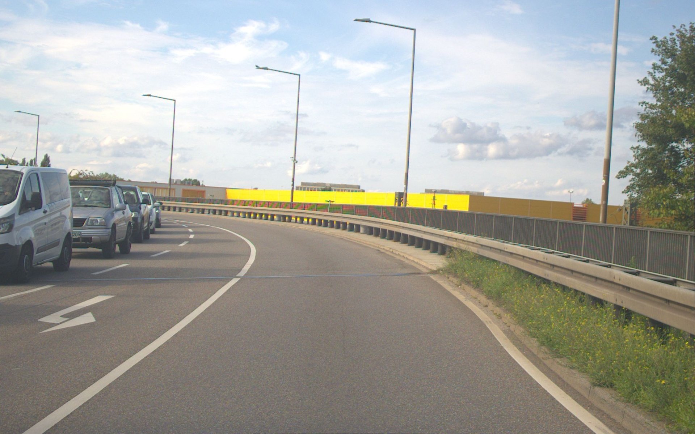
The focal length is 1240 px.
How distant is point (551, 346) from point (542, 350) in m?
0.15

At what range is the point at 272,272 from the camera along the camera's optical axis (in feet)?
78.1

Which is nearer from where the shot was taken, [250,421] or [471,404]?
[250,421]

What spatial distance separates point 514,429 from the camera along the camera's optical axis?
323 inches

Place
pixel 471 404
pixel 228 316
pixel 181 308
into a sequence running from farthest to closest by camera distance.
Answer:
pixel 181 308 → pixel 228 316 → pixel 471 404

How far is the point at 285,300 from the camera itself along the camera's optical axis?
17.8m

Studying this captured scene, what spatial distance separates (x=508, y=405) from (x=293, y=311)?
726 cm

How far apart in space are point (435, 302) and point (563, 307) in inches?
220

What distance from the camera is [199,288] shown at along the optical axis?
19.8 metres

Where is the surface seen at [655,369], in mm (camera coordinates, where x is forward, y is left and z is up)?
(8569, -2144, -1075)

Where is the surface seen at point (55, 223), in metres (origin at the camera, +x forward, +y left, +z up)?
(21.22, 4.96, -0.18)

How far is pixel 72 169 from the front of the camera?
2320cm

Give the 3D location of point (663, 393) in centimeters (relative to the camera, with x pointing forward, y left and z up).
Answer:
(774, -198, -112)

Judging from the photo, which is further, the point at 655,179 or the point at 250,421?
the point at 655,179

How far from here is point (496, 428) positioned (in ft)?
26.9

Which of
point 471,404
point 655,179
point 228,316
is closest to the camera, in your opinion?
point 471,404

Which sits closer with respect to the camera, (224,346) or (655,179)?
(224,346)

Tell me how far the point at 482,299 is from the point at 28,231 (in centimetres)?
735

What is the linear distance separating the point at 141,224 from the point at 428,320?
1591 cm

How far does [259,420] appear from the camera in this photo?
8.46m

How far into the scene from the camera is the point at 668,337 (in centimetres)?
1053

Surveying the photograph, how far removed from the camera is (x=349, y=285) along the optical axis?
20902mm

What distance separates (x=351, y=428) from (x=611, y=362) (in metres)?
2.16
